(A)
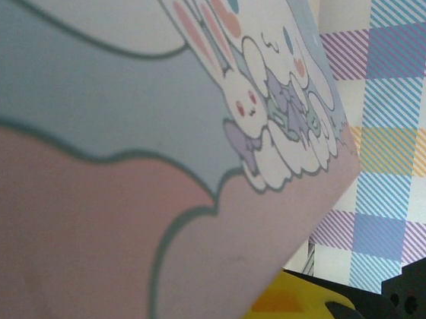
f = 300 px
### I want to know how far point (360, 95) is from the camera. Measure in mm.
565 millimeters

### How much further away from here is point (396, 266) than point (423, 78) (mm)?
85 millimeters

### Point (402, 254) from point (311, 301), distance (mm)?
648 millimeters

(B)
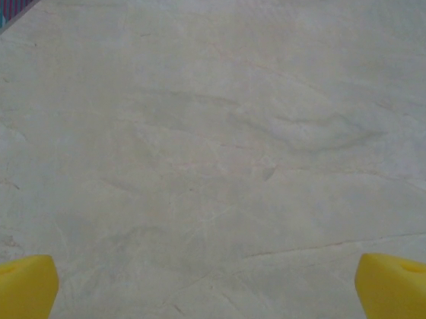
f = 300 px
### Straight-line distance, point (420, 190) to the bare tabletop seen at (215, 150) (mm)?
120 millimeters

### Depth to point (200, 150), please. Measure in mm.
189 millimeters

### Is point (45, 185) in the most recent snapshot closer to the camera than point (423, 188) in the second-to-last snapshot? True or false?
true

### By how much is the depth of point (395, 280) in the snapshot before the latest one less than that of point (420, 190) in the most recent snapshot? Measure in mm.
44 millimeters

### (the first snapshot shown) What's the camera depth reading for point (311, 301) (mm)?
64 millimeters

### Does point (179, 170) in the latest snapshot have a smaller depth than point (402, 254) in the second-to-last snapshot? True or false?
true

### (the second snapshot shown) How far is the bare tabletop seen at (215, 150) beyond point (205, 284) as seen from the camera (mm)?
49 millimeters

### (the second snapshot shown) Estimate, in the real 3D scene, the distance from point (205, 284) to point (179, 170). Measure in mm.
68 millimeters

